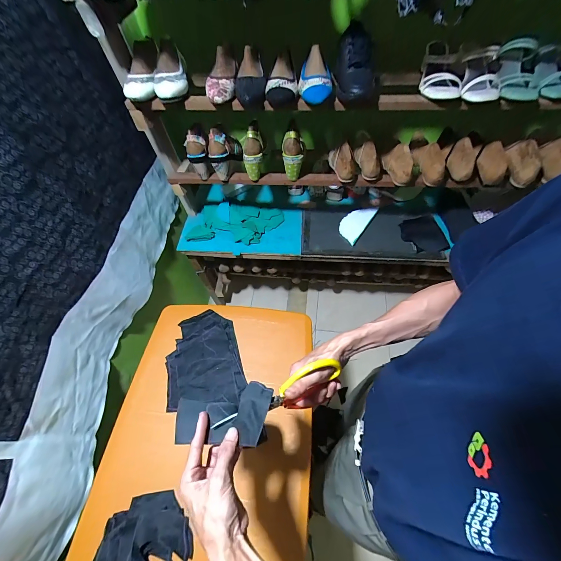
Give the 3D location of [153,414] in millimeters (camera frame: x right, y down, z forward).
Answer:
(-326, 345, 679)

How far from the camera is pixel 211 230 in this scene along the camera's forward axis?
112.1 cm

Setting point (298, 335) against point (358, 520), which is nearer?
point (358, 520)

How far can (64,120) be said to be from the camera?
626 mm

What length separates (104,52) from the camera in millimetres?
682

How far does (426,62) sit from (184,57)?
2.301 feet

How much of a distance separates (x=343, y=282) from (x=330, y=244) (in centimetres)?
46.0

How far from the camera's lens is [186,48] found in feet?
2.444

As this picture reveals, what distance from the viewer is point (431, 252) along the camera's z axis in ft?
3.348

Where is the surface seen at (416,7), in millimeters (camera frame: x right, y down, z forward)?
(266, -534, 516)

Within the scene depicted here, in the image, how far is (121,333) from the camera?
88.3cm

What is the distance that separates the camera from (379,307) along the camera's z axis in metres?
1.605

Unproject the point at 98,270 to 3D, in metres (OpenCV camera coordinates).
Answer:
(-0.505, -0.029, 0.734)

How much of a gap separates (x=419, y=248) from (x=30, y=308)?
1.198 m

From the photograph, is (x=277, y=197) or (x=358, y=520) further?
(x=277, y=197)

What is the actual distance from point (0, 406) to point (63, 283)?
0.273 m

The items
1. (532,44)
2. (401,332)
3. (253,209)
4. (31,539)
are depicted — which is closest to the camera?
(401,332)

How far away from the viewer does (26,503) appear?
0.520 meters

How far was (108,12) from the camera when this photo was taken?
0.623 metres

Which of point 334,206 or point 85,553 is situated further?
point 334,206

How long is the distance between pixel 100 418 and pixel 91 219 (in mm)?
567

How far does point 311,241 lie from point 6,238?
877 millimetres

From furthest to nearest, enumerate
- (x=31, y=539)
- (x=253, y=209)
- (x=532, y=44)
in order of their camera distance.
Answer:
(x=253, y=209) > (x=532, y=44) > (x=31, y=539)
